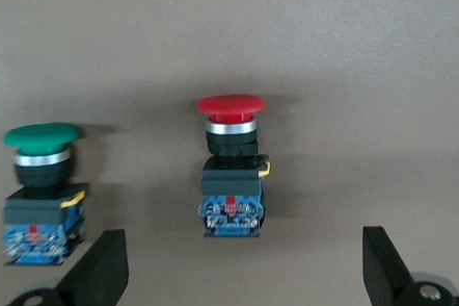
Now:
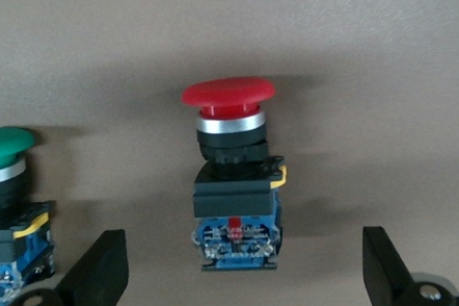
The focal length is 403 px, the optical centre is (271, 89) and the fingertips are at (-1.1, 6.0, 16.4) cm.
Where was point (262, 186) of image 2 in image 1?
[252, 174]
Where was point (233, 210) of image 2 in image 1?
[230, 191]
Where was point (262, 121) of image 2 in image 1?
[254, 127]
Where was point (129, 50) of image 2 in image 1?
[154, 70]
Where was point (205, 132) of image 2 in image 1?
[211, 133]
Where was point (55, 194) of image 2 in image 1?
[89, 177]
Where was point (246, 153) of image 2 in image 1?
[242, 149]
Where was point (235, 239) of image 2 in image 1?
[230, 213]
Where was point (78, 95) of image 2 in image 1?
[112, 101]
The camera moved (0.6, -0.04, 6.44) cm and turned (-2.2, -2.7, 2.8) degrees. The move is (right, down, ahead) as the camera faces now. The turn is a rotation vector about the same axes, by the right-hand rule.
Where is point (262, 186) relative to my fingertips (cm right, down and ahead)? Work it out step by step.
Match in image 1: (252, 174)
Lens distortion: small
Corrected for the turn = (252, 174) rotated by (2.2, 2.7, -2.8) degrees = (275, 158)
Shift in y = 158 − 186 = -28 px
Pixels from centre = 158 − 89 = 69 px
Depth = (focal length × move down − pixels from centre × move ahead) / shift = (403 × (-0.04) − 69 × 6.44) / (-28) = (-16.12 − 444.36) / (-28) = -460.48 / (-28) = 16.4 cm
Right of the camera = (x − centre x) × depth / focal length = (262 − 271) × 16.4 / 403 = -0.4 cm
Down from the camera = (y − centre y) × depth / focal length = (186 − 89) × 16.4 / 403 = 3.9 cm
Offset = (right, down, depth) − fingertips = (-0.4, 3.9, 16.4) − (-1.1, 6.0, 16.4) = (0.7, -2.1, 0.0) cm
Between the fingers? no
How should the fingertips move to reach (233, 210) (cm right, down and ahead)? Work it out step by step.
Match in image 1: (230, 191)
Lens distortion: small
Corrected for the turn = (230, 191) rotated by (2.2, 2.7, -2.8) degrees = (254, 176)
Shift in y = 176 − 210 = -34 px
Pixels from centre = 176 − 89 = 87 px
Depth = (focal length × move down − pixels from centre × move ahead) / shift = (403 × (-0.04) − 87 × 6.44) / (-34) = (-16.12 − 560.28) / (-34) = -576.4 / (-34) = 17.0 cm
Right of the camera = (x − centre x) × depth / focal length = (233 − 271) × 17.0 / 403 = -1.6 cm
Down from the camera = (y − centre y) × depth / focal length = (210 − 89) × 17.0 / 403 = 5.1 cm
Offset = (right, down, depth) − fingertips = (-1.6, 5.1, 17.0) − (-1.1, 6.0, 16.4) = (-0.5, -0.9, 0.6) cm
Between the fingers? maybe
